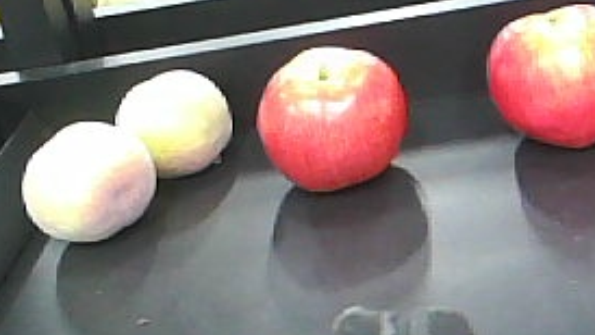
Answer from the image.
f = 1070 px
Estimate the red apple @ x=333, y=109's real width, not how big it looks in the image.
Approx. 98 mm
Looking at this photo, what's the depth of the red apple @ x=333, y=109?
Approx. 676 mm
